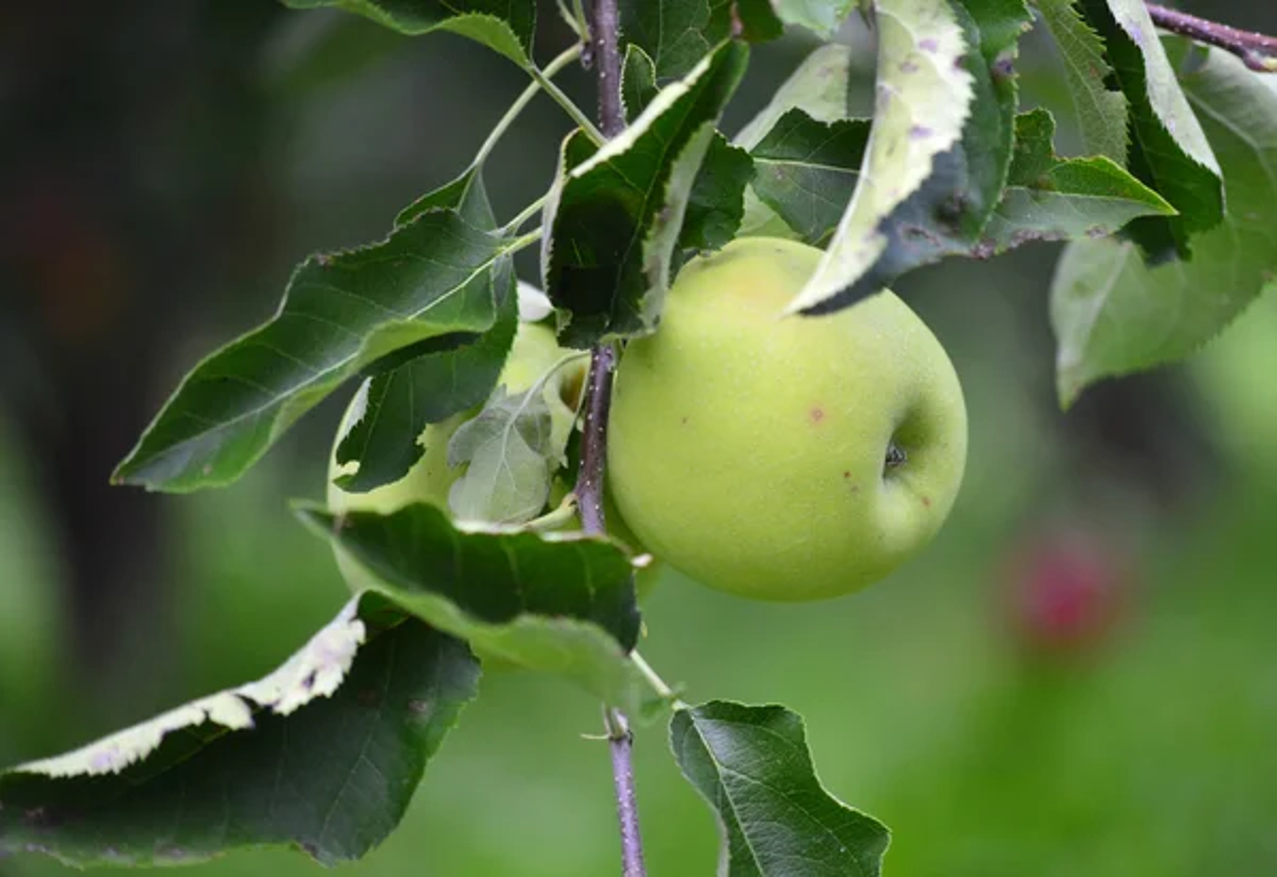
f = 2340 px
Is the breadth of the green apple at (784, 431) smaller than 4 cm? No
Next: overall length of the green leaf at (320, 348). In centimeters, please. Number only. 8.2
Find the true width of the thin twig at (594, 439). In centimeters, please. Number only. 0.5
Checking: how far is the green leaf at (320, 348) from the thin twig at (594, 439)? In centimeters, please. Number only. 6.7
